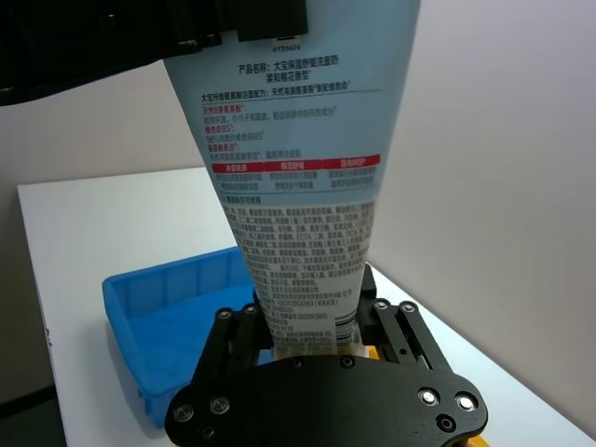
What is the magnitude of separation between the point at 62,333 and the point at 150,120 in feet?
1.723

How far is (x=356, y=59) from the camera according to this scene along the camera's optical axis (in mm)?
80

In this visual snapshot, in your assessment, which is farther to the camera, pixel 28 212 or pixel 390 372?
pixel 28 212

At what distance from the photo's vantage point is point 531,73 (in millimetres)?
412

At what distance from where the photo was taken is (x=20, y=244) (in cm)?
78.7

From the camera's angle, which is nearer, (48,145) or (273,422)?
(273,422)

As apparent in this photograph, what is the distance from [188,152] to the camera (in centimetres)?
90.7

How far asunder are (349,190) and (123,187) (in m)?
0.787

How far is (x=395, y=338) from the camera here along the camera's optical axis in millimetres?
139

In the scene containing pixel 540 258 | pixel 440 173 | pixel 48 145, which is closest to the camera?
pixel 540 258

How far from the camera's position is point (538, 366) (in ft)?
1.579

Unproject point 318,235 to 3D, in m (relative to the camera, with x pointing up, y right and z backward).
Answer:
(-0.003, 0.005, -0.098)

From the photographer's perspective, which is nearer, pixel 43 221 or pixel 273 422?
pixel 273 422

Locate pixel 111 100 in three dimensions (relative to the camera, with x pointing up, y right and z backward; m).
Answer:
(0.255, -0.390, -0.752)

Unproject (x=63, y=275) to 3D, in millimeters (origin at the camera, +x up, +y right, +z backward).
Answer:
(-75, -342, -526)

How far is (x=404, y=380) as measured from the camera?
0.375 ft

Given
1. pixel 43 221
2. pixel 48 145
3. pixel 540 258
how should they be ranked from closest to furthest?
pixel 540 258, pixel 43 221, pixel 48 145

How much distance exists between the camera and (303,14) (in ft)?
0.249

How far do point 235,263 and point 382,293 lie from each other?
0.809ft

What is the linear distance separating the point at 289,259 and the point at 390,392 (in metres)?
0.052

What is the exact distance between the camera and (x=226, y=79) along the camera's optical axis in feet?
0.255

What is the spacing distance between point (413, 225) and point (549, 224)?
196 millimetres
